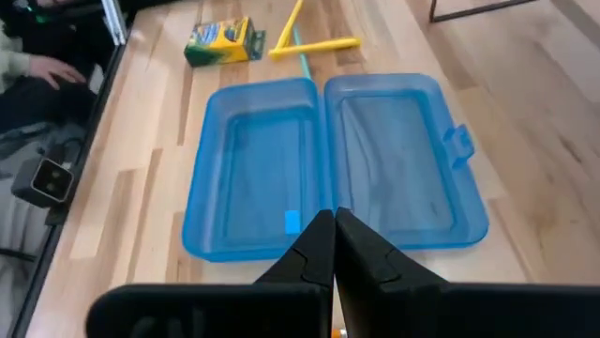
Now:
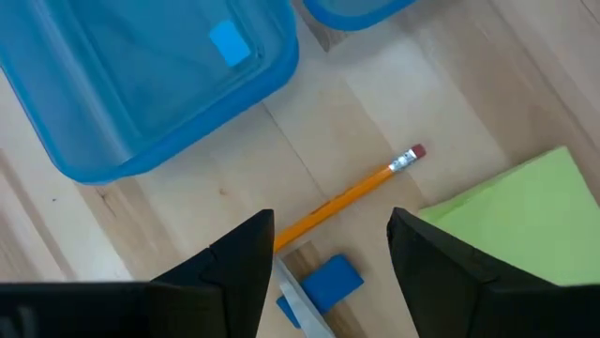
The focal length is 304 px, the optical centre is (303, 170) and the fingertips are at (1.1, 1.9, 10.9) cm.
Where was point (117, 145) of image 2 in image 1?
[207, 241]
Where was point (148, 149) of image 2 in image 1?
[222, 252]
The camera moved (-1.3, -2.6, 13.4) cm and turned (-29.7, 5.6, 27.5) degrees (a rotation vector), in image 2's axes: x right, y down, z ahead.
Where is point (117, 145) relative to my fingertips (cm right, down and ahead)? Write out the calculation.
In image 1: (207, 241)
Lens distortion: small
Corrected for the turn = (207, 241) rotated by (29.7, -5.6, -27.5) degrees = (183, 131)
Disparity in x = 183 - 117 = 66 px
Pixels from centre = 183 - 303 = -120 px
Depth = (focal length * move right - pixels from centre * move ahead) / disparity = (304 * (-1.3) - (-120) * 13.4) / 66 = (-395.2 - (-1608)) / 66 = 1212.8 / 66 = 18.4 cm
Right of the camera = (x - centre x) * depth / focal length = (117 - 303) * 18.4 / 304 = -11.3 cm
Down from the camera = (y - centre y) * depth / focal length = (145 - 170) * 18.4 / 304 = -1.5 cm
Offset = (right, down, depth) - fingertips = (-11.3, -1.5, 18.4) - (1.1, 1.9, 10.9) = (-12.4, -3.4, 7.5) cm
Between the fingers? no
